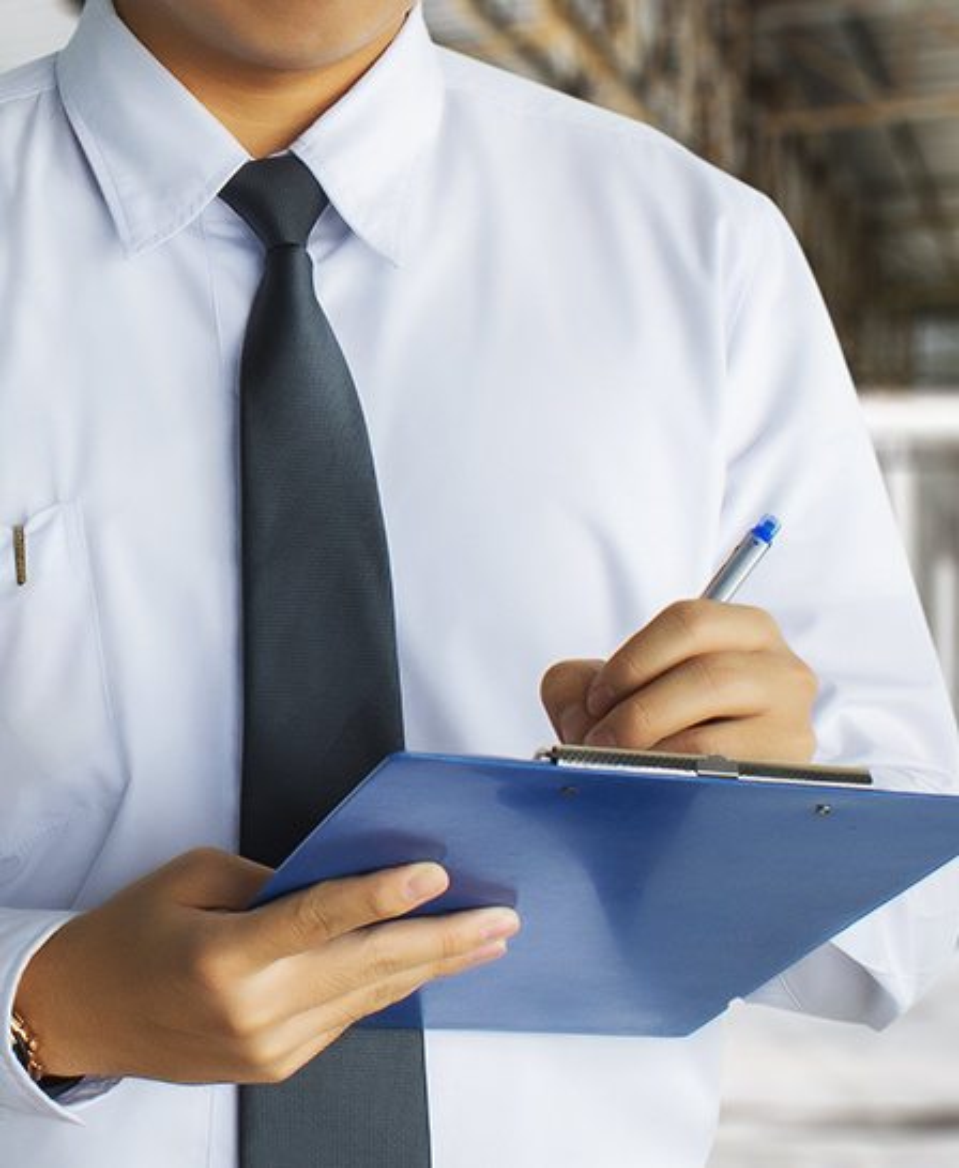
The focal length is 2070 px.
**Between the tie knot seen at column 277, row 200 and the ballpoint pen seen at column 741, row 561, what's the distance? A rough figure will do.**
24 cm.

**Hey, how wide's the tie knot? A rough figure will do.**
4 cm.

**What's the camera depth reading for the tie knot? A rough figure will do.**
83 cm.

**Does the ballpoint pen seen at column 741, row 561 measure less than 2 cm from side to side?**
Yes.

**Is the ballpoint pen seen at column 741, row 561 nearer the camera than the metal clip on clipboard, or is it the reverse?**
The metal clip on clipboard.

